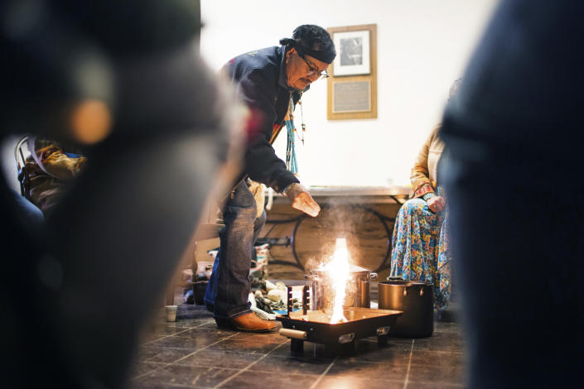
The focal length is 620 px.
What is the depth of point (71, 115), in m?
1.311
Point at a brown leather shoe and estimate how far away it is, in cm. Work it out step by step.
Location: (246, 323)
Edge pixels: (214, 320), (275, 325)
Size in pixels = √((275 − 214)² + (325 − 320)²) = 61 px
Actual size ≈ 28.5 cm
Distance from the camera = focal length × actual size / size in pixels = 620 × 28.5 / 61 = 289.7 cm
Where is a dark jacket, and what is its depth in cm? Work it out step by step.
Location: (264, 111)
Edge pixels: (259, 50), (269, 185)
Size in pixels = √((269 − 259)² + (185 − 50)²) = 135 px
Actual size ≈ 63.8 cm
Distance from the camera = focal length × actual size / size in pixels = 620 × 63.8 / 135 = 293.0 cm
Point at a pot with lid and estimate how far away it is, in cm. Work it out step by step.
Location: (351, 289)
Edge pixels: (312, 292), (376, 277)
Size in pixels = √((376 − 312)² + (292 − 277)²) = 66 px
Actual size ≈ 29.7 cm
Distance from the camera = focal length × actual size / size in pixels = 620 × 29.7 / 66 = 279.0 cm
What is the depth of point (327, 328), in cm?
236.9
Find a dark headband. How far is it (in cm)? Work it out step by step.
Location: (309, 51)
Edge pixels: (280, 40), (334, 60)
Size in pixels = √((334 − 280)² + (60 − 40)²) = 58 px
Actual size ≈ 27.6 cm
Distance from the camera = focal length × actual size / size in pixels = 620 × 27.6 / 58 = 295.0 cm
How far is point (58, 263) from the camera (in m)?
1.284
